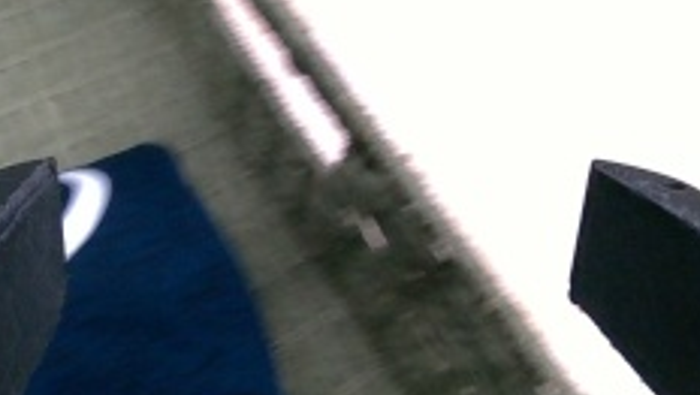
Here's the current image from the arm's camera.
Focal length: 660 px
Query: Where along the depth axis is the spot at (481, 327), counting from the camera?
Result: The camera depth at the spot at (481, 327) is 18.5 centimeters.
Query: Which would the camera see as farther away: the spot at (547, 200) or the spot at (432, 375)?
Result: Between the spot at (547, 200) and the spot at (432, 375), the one lying at greater depth is the spot at (547, 200).
Query: Not the pixel distance, the real one: how far is the spot at (432, 375) from the spot at (454, 327)?
Result: The distance of the spot at (432, 375) from the spot at (454, 327) is about 4.2 centimeters.
Query: Report the depth value at the spot at (454, 327).
Result: The camera sees the spot at (454, 327) at a depth of 20.0 centimeters.
Query: Compute the depth of the spot at (254, 134) in camera coordinates.
Result: The spot at (254, 134) is at a depth of 26.8 centimeters.
Query: Let me check the distance from the spot at (481, 327) to the spot at (547, 200).
Result: The spot at (481, 327) and the spot at (547, 200) are 15.8 centimeters apart.
Query: I'd like the distance from the camera to the spot at (173, 76).
Result: The estimated depth of the spot at (173, 76) from the camera is 30.2 centimeters.
